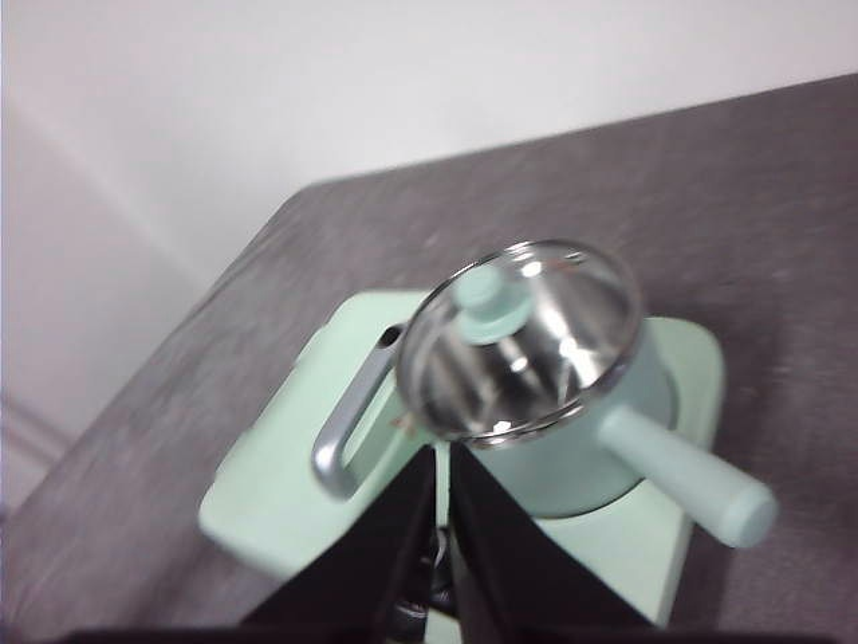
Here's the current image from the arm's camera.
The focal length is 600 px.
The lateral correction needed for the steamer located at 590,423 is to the right.
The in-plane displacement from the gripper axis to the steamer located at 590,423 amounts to 7.8 centimeters to the right and 9.2 centimeters down.
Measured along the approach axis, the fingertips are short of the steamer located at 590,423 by 17.1 centimeters.
